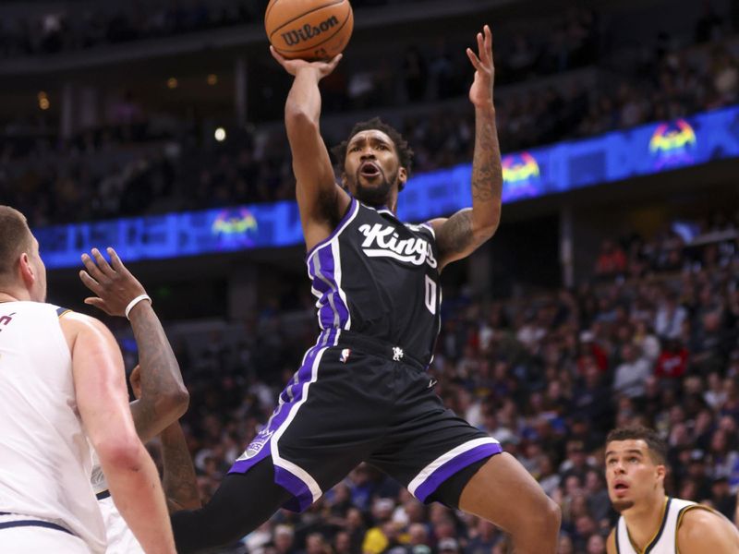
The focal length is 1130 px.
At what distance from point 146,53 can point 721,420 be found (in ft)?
65.9

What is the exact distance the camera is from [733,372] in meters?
12.6

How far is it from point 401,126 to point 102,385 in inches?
851

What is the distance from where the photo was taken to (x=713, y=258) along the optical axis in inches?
641

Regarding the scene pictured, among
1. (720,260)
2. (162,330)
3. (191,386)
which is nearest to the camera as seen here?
(162,330)

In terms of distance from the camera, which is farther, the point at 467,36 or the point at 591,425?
the point at 467,36

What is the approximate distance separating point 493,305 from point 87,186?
11523 mm

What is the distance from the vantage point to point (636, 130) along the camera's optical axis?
742 inches

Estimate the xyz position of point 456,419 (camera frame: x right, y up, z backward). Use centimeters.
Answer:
(36, -58, -462)

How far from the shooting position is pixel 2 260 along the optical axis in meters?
3.10

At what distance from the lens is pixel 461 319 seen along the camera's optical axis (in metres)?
18.0

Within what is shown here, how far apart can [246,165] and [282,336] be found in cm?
556

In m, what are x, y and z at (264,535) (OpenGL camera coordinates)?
(-1.16, -2.86, -12.55)

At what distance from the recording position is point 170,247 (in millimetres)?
24453

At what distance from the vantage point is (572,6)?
23.7 meters

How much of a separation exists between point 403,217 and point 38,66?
38.7 feet

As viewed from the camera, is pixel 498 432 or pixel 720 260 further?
pixel 720 260

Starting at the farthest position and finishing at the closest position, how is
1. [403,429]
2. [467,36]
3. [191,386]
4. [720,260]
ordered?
[467,36] → [191,386] → [720,260] → [403,429]

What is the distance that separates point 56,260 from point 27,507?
22.9 metres

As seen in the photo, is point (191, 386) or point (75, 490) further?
point (191, 386)

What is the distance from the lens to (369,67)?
89.0 feet

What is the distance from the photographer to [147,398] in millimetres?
3387

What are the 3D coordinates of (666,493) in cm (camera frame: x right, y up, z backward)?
(264, -192, -1007)
